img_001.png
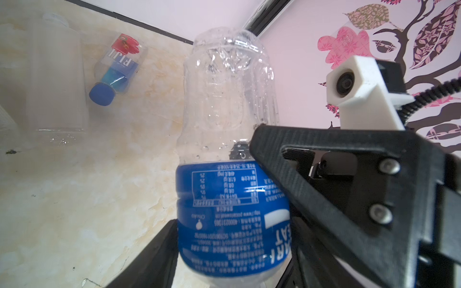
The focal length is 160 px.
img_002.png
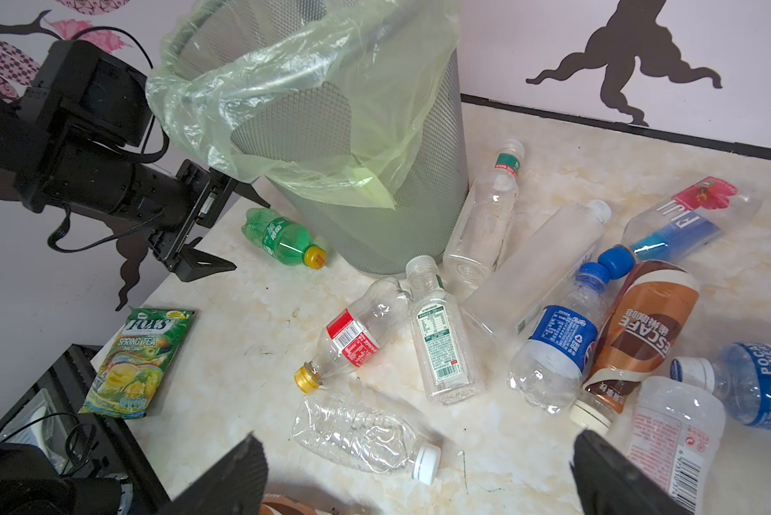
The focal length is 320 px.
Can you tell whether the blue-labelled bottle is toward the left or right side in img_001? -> Left.
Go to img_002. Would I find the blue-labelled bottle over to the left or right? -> Right.
